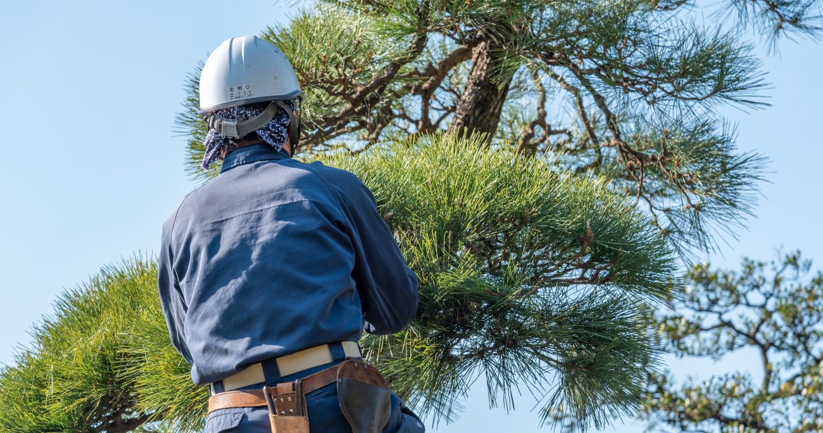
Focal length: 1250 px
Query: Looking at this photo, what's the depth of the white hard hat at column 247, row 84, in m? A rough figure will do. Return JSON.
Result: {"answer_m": 3.0}
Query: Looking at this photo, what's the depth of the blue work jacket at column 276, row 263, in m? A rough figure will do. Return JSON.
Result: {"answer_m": 2.7}
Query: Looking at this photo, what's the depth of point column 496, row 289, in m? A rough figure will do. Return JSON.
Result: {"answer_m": 3.1}
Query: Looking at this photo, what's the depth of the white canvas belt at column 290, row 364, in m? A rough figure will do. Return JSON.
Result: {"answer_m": 2.7}
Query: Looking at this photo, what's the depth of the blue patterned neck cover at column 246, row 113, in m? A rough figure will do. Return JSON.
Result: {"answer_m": 3.0}
